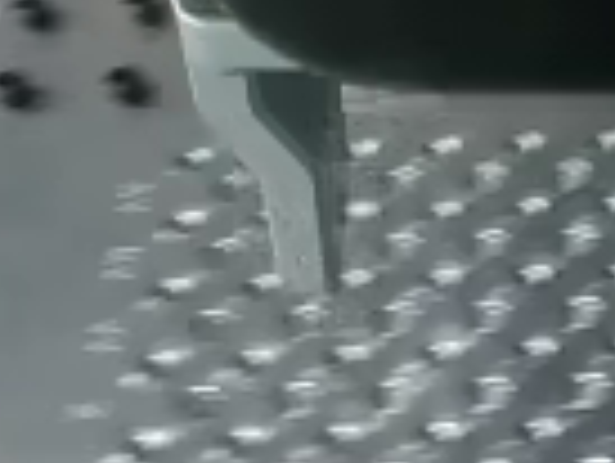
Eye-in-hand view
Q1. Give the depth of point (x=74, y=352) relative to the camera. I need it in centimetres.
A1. 30.4 centimetres

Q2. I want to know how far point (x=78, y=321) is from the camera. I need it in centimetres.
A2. 30.9 centimetres

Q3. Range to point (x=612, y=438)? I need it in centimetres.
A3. 26.6 centimetres

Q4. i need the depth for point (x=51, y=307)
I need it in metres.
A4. 0.313 metres

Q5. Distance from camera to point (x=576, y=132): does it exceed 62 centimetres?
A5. No

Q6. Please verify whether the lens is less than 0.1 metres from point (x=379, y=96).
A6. No

